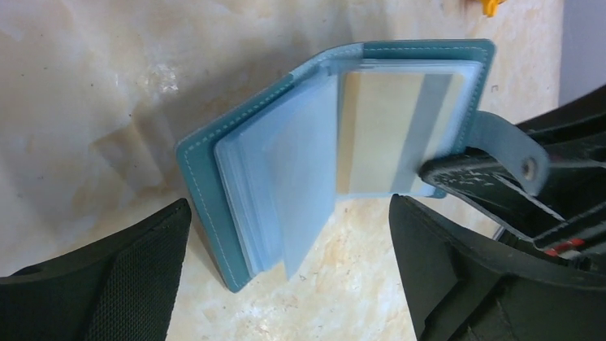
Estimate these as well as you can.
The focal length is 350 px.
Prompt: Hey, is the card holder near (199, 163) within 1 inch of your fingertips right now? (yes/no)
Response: No

